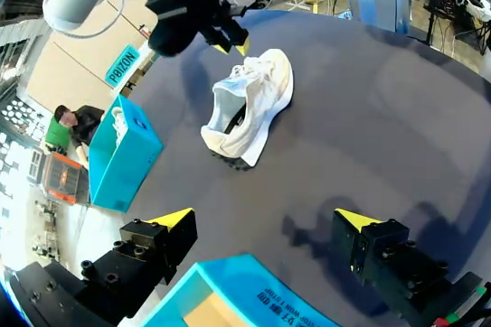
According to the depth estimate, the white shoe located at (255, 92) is 334 millimetres from the camera.
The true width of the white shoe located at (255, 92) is 135 millimetres.
